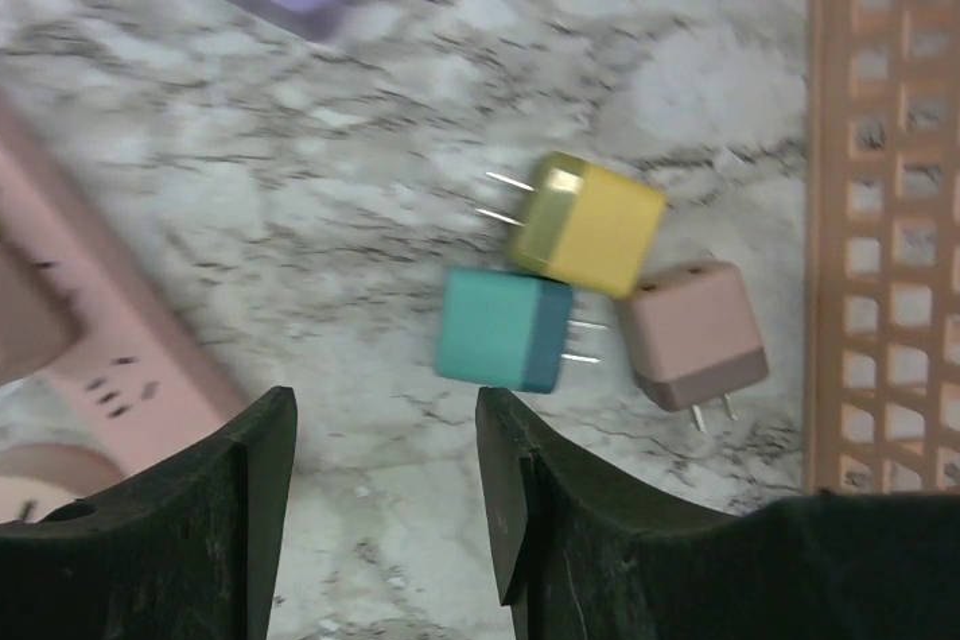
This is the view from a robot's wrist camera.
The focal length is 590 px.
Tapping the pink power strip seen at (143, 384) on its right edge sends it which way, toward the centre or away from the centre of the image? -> Away from the centre
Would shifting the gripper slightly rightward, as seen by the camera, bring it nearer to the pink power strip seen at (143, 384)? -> No
